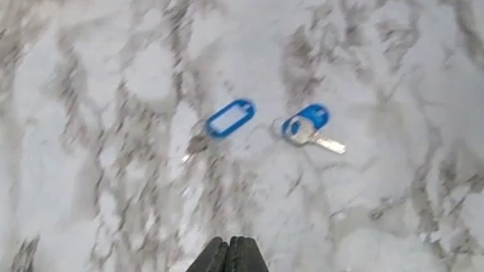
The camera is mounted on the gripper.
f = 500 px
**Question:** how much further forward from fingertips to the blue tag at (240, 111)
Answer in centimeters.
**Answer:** The blue tag at (240, 111) is 25 cm ahead.

